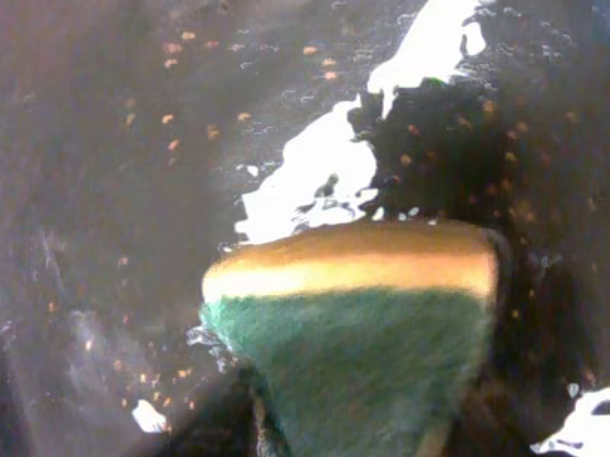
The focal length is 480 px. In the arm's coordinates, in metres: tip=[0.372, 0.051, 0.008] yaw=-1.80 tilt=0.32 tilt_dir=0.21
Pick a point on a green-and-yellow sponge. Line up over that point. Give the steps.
Green-and-yellow sponge: at (351, 334)
Going straight down, the gripper lands at: (345, 388)
Offset right in the picture ≈ 0.003 m
Offset up in the picture ≈ 0.018 m
Picture right, in the arm's axes = (cos(yaw), sin(yaw)) = (cos(-1.80), sin(-1.80)) = (-0.227, -0.974)
Picture up, in the arm's axes = (-sin(yaw), cos(yaw)) = (0.974, -0.227)
Move = offset right · picture right + offset up · picture up = 0.003 · (-0.227, -0.974) + 0.018 · (0.974, -0.227) = (0.017, -0.007) m
Goal = tip + move = (0.372, 0.051) + (0.017, -0.007) = (0.389, 0.044) m
Distance to move = √(0.017² + (-0.007)²) = 0.018 m
Lined up before the move (within 0.02 m)? 0.018 < 0.02, so yes
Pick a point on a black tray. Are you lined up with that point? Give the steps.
Black tray: at (98, 168)
Going straight down, the gripper lands at: (345, 388)
Offset right in the picture ≈ -0.058 m
Offset up in the picture ≈ 0.042 m
Picture right, in the arm's axes = (cos(yaw), sin(yaw)) = (cos(-1.80), sin(-1.80)) = (-0.227, -0.974)
Picture up, in the arm's axes = (-sin(yaw), cos(yaw)) = (0.974, -0.227)
Move = offset right · picture right + offset up · picture up = -0.058 · (-0.227, -0.974) + 0.042 · (0.974, -0.227) = (0.054, 0.047) m
Goal = tip + move = (0.372, 0.051) + (0.054, 0.047) = (0.426, 0.098) m
Distance to move = √(0.054² + 0.047²) = 0.072 m
Lined up (within 0.02 m)? 0.072 ≥ 0.02, so no
